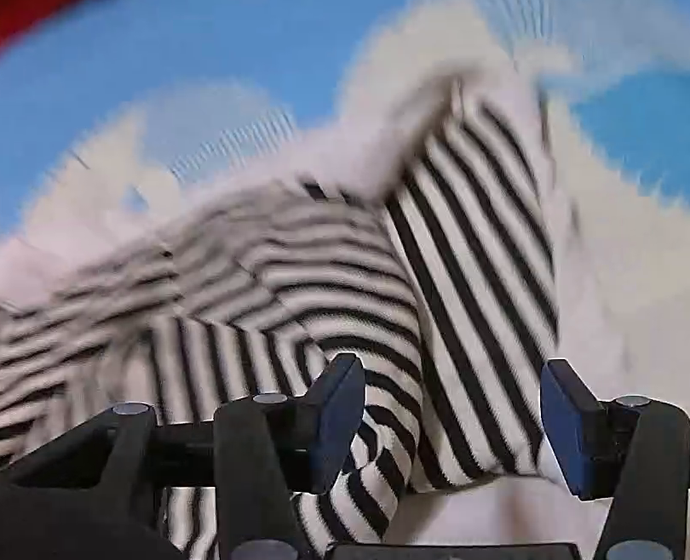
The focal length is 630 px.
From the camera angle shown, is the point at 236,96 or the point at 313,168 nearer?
the point at 313,168

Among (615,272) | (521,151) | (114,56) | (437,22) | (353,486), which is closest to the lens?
(353,486)

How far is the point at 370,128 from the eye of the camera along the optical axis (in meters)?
0.419

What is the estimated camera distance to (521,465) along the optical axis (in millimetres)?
263

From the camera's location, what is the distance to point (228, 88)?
50.8cm

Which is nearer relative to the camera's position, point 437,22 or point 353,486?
point 353,486

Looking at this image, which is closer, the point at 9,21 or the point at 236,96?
the point at 236,96

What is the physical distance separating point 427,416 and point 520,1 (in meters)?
0.333

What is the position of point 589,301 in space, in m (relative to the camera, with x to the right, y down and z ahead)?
(0.121, 0.012, 0.300)

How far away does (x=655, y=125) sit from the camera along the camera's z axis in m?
0.341

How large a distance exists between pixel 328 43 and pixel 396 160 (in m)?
0.162

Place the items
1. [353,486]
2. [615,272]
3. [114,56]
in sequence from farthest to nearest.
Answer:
[114,56] > [615,272] > [353,486]

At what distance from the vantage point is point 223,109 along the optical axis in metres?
0.492

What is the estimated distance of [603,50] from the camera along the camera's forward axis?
388mm

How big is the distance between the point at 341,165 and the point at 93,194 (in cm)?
22.6

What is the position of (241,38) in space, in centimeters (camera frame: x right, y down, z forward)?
(-10.0, -21.6, 54.7)

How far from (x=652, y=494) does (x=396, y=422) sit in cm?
21.1

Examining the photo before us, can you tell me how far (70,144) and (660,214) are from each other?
50.4cm

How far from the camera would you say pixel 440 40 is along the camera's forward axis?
44.9 centimetres

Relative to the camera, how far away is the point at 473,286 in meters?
0.327

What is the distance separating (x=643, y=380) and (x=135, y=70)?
53.5 cm

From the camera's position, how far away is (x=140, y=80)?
0.568 metres

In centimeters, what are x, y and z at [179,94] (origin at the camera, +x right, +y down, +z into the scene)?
(-14.9, -15.8, 52.9)
